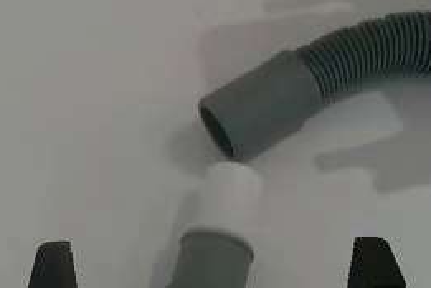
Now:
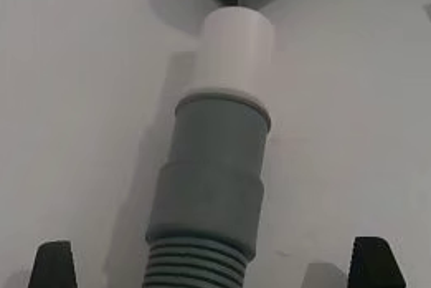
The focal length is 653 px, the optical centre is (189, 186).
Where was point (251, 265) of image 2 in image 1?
out of view
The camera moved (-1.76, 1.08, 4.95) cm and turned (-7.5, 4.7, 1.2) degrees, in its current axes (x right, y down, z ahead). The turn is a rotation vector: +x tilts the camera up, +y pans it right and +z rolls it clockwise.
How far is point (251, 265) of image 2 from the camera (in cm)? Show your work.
Same point in image 1: out of view, so can't triangulate
Depth by eye ≈ 16.3 cm
